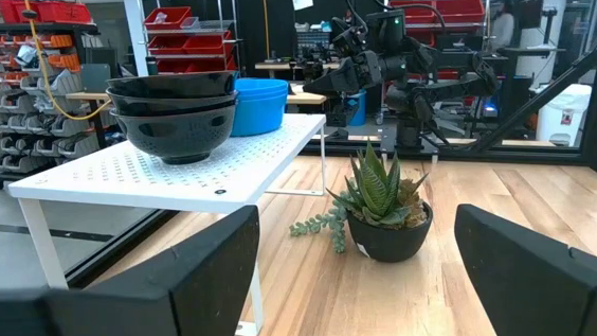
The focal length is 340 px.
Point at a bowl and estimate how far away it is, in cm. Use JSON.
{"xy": [177, 138], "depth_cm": 30.5}
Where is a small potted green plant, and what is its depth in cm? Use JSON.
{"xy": [386, 213], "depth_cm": 37.9}
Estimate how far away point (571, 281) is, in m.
0.063
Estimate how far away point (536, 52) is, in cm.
356.4
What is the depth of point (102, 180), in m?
0.308
